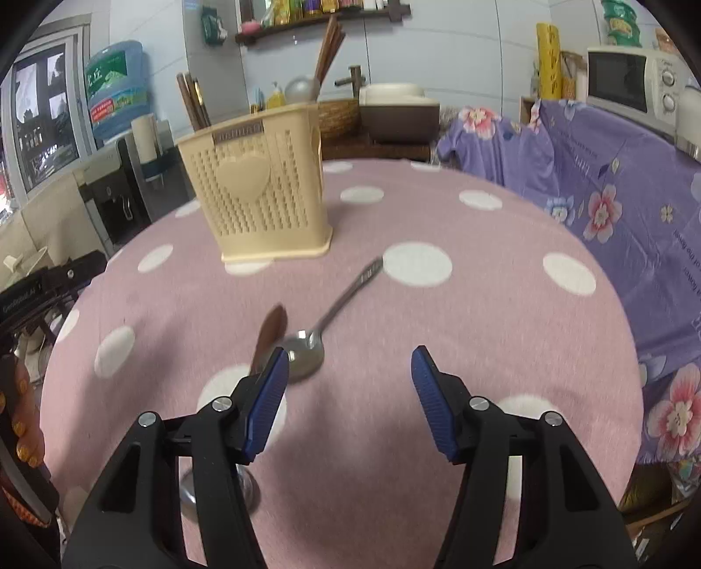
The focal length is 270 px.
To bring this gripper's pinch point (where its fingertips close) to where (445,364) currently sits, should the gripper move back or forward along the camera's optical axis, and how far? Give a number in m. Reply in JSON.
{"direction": "forward", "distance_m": 0.039}

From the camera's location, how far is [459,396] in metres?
0.083

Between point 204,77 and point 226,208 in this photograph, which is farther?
point 204,77

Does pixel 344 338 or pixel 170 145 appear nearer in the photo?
pixel 344 338

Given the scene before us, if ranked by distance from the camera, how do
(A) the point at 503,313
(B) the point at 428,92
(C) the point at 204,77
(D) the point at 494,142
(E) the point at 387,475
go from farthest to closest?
(B) the point at 428,92
(C) the point at 204,77
(D) the point at 494,142
(A) the point at 503,313
(E) the point at 387,475

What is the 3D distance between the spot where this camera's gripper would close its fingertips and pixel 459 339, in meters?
0.096

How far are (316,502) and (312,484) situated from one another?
1.1cm

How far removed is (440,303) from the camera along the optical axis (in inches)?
8.37

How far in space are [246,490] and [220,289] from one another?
0.198m

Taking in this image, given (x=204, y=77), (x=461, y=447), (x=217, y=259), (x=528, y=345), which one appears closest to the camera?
(x=461, y=447)

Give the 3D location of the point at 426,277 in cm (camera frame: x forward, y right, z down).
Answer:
(24.0, 7.0, -0.5)

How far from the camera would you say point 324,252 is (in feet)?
0.930

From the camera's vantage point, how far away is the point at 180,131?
2.538 ft

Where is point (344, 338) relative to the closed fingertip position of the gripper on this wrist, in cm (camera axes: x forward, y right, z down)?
(6.6, -0.5, 0.5)

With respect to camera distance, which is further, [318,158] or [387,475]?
[318,158]

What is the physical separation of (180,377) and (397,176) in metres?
0.455

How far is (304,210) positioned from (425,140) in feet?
1.957

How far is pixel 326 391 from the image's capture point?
16.3cm

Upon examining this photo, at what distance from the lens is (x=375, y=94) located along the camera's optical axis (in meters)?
0.594

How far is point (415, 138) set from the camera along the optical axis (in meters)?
0.667

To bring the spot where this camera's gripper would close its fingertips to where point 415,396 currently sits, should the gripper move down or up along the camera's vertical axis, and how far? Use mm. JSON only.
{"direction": "down", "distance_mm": 34}

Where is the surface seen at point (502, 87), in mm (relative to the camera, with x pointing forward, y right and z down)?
(806, 672, -864)

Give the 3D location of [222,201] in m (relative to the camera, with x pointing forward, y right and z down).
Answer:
(0.245, -0.130, -0.083)

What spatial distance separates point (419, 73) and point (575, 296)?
112.4cm

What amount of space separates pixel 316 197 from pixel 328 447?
0.211 meters

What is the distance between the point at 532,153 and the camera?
0.607 metres

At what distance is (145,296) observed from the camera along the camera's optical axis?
26.4 centimetres
